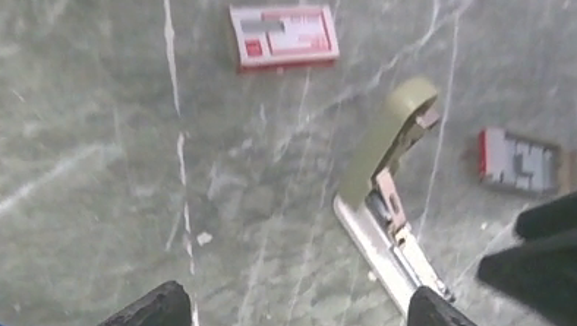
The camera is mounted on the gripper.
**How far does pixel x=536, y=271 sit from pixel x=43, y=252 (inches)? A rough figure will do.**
~10 inches

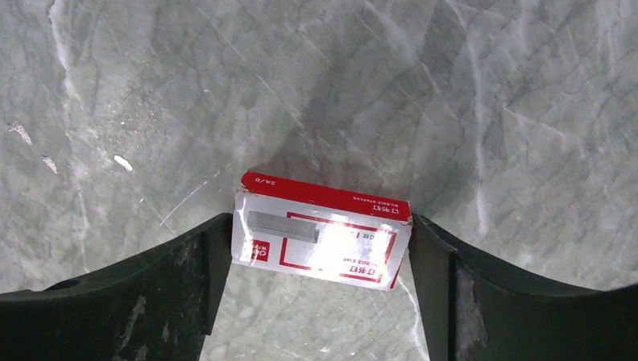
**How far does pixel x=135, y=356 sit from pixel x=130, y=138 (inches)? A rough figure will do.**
~4 inches

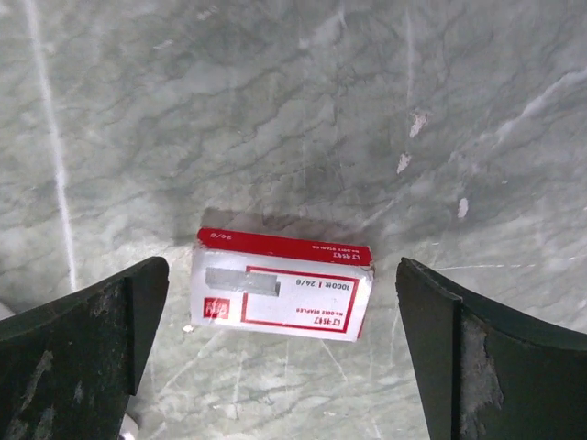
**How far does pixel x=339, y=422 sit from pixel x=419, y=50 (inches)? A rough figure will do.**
~7 inches

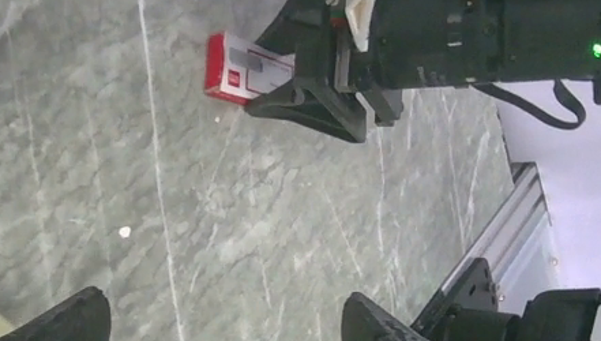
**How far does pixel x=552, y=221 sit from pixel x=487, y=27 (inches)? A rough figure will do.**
~23 inches

